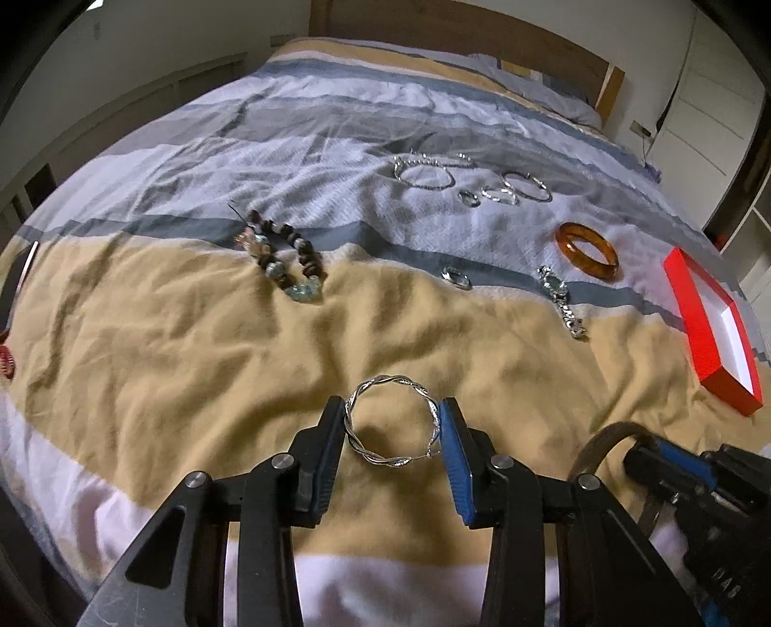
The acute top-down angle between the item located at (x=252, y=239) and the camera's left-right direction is 45 deg.
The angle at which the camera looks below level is 53 deg.
